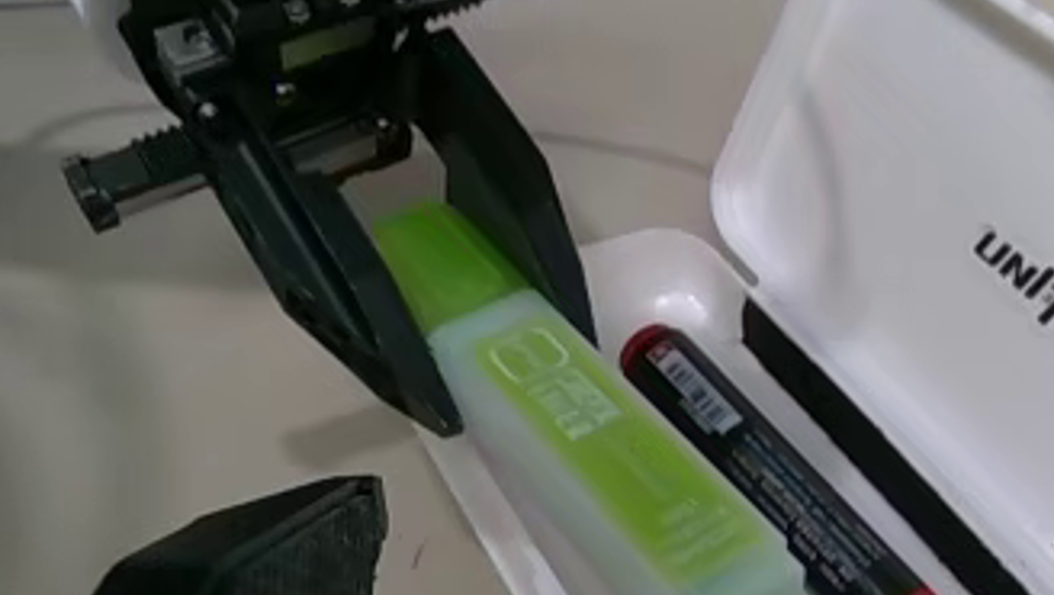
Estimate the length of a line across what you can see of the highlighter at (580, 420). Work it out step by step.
Actual span ~ 2.6 cm
Edge pixels: (514, 485), (620, 381)
Span in the image = sqrt((620 - 514)**2 + (485 - 381)**2) = 148 px
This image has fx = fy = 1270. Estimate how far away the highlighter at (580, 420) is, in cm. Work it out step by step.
Depth = focal length * actual span / span in the image = 1270 * 2.6 / 148 = 22.3 cm
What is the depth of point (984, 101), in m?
0.257
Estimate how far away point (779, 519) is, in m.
0.252
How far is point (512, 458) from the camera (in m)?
0.229
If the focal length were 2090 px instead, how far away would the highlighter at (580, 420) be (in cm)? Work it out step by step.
Depth = focal length * actual span / span in the image = 2090 * 2.6 / 148 = 36.7 cm
